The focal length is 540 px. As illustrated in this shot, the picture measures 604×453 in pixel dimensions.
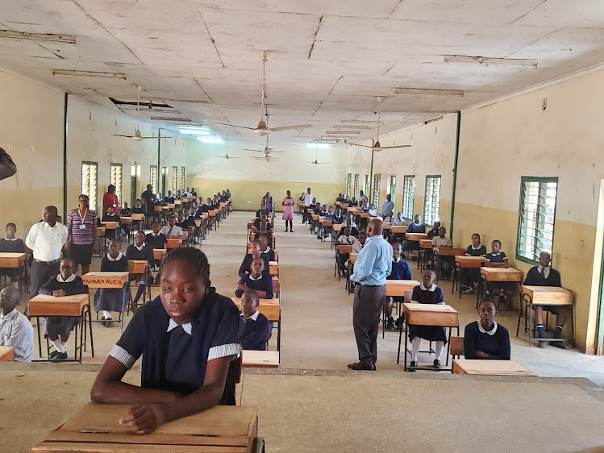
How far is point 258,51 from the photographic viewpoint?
628 centimetres

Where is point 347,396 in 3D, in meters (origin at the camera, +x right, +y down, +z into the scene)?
(0.28, 1.06, 3.37)

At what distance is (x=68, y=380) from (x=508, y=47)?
5.25m

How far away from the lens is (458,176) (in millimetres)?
11349

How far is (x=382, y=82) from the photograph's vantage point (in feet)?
27.0

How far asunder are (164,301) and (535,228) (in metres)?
7.37

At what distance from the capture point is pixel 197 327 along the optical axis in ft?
5.86

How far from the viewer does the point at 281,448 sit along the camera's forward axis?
268 cm

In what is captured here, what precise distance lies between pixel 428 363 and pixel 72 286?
3.90 metres

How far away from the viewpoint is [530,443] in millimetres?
2804

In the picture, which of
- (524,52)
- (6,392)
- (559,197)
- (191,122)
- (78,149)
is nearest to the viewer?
(6,392)

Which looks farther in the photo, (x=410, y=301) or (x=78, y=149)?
(x=78, y=149)

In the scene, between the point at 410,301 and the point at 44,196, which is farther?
the point at 44,196

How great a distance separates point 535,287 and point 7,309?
19.8ft

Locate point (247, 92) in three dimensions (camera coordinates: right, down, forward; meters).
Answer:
(-0.99, -2.42, 9.72)

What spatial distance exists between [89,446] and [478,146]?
32.4 feet

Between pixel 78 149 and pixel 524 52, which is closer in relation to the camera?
pixel 524 52

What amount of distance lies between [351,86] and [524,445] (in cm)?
683

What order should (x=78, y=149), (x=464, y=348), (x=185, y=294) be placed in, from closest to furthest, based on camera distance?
(x=185, y=294) → (x=464, y=348) → (x=78, y=149)

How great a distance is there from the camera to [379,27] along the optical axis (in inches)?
203

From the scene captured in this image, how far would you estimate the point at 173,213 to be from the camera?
60.1ft

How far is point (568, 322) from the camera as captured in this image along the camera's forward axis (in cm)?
690

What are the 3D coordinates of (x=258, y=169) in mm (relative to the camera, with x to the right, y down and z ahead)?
(-2245, -2930, 27767)
